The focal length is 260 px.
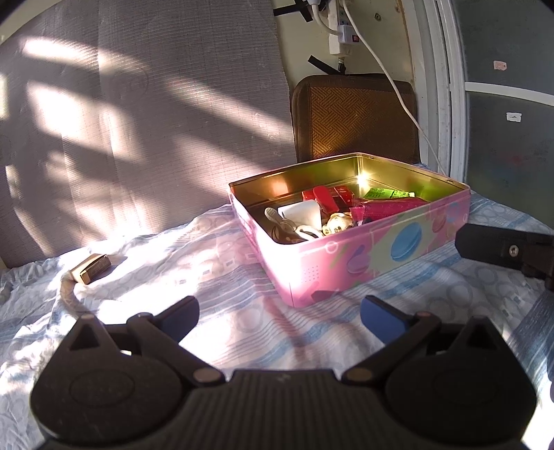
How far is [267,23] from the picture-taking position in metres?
0.384

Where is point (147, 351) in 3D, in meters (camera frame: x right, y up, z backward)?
(-0.045, -0.037, -0.070)

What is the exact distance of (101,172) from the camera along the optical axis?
40.0 cm

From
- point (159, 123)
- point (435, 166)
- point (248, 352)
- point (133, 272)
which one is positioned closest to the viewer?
point (248, 352)

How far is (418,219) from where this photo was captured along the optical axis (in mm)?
265

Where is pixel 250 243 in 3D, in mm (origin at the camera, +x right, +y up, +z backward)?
(-49, -7, -378)

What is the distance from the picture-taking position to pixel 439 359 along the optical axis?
5.8cm

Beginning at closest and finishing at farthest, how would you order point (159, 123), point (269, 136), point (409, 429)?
point (409, 429), point (159, 123), point (269, 136)

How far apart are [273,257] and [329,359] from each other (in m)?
0.113

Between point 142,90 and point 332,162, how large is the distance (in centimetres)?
42.1

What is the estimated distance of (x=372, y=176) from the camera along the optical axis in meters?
0.542

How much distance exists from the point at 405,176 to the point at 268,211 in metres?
0.284

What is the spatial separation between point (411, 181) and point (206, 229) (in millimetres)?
391

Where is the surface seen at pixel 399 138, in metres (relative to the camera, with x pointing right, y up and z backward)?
(0.301, 0.258, -0.585)

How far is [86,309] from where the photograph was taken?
27.6 cm

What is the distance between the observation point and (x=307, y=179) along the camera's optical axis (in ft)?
1.775

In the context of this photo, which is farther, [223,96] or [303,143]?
[303,143]

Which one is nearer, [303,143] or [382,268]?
[382,268]

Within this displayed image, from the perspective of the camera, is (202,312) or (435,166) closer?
(202,312)

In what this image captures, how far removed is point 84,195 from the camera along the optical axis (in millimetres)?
402

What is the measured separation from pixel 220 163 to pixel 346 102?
11.77 inches

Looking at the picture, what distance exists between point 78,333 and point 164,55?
19.25 inches

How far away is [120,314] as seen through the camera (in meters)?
0.268
